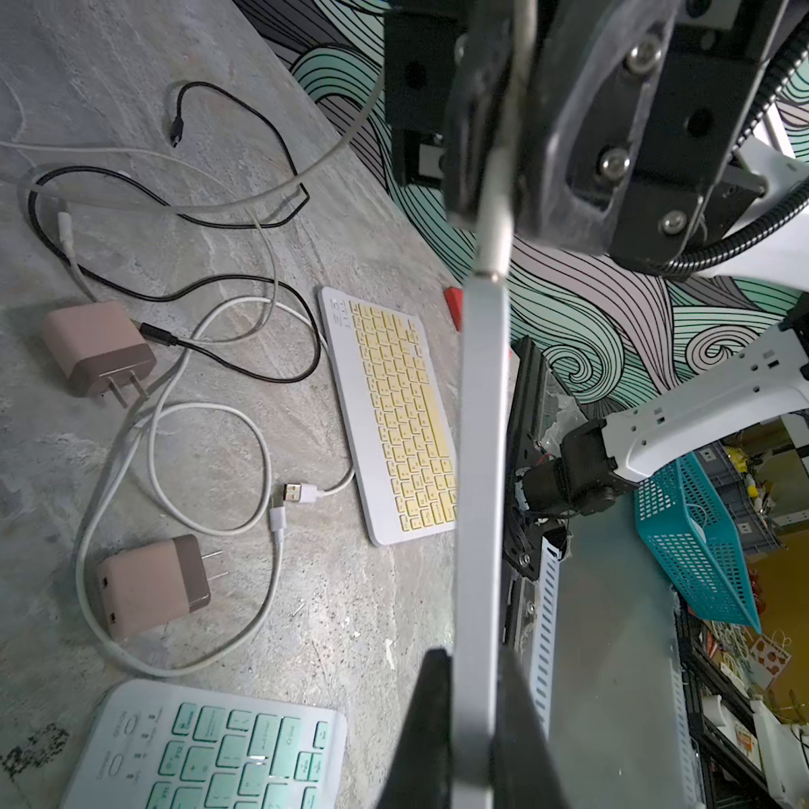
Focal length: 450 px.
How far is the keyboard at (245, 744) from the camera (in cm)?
25.5
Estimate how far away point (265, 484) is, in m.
0.34
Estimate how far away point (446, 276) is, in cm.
65.9
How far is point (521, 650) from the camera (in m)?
0.48
